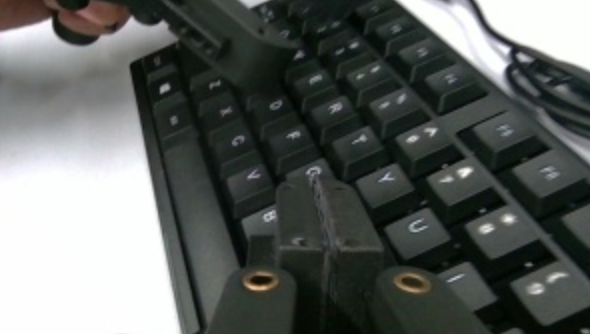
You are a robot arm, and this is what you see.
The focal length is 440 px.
<question>Answer this for the image: the point at (41, 175) closer to the camera than the point at (151, 273)? (yes/no)</question>
<answer>No.</answer>
<question>Of the point at (373, 287) and the point at (31, 67), is the latter farther from the camera? (yes/no)</question>
<answer>Yes.</answer>
<question>I'd like the distance from the camera to the point at (41, 95). A rough figure will do.</question>
<answer>Roughly 25 cm.</answer>
<question>Which would the camera see as farther away: the point at (545, 213) or the point at (45, 311)?</question>
<answer>The point at (45, 311).</answer>
<question>If you measured straight from the point at (151, 273) to the point at (31, 67) with a ruler, what would you get? A rough figure will do.</question>
<answer>Roughly 19 cm.</answer>
